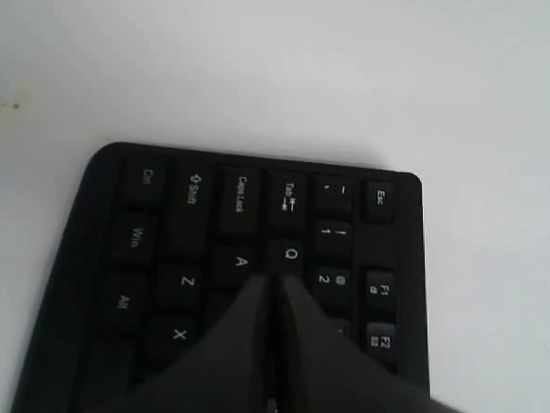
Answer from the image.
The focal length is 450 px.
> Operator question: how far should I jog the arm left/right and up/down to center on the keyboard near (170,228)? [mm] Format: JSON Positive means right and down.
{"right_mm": -38, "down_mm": -4}
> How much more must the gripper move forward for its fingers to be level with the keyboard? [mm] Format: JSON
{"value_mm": 58}
